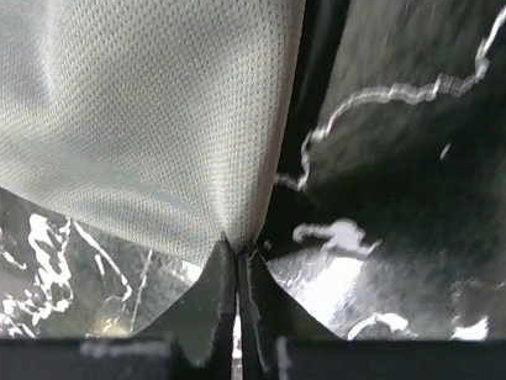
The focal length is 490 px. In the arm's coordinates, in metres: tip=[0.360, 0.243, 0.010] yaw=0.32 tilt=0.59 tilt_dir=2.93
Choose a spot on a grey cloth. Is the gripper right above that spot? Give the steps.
Grey cloth: pixel (88, 46)
Going straight down, the gripper lands at: (242, 244)
Error right in the picture ≈ -0.035 m
Error up in the picture ≈ 0.062 m
Picture right, in the arm's axes = (cos(yaw), sin(yaw)) = (cos(0.32), sin(0.32)) = (0.949, 0.315)
Picture up, in the arm's axes = (-sin(yaw), cos(yaw)) = (-0.315, 0.949)
Move = error right · picture right + error up · picture up = -0.035 · (0.949, 0.315) + 0.062 · (-0.315, 0.949) = (-0.053, 0.048) m
Target = tip + move = (0.360, 0.243) + (-0.053, 0.048) = (0.307, 0.291) m
Distance to move = √((-0.053)² + 0.048²) = 0.072 m
Lined up (within 0.02 m)? 0.072 ≥ 0.02, so no
